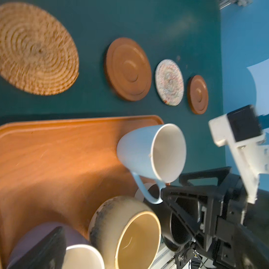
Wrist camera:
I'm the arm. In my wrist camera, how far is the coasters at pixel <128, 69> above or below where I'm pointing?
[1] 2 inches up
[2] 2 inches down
[1] 2 inches up
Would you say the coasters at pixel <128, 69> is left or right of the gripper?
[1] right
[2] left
[2] left
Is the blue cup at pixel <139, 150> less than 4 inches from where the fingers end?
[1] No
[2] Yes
[1] No
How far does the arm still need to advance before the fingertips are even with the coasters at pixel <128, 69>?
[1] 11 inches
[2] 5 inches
[1] 11 inches
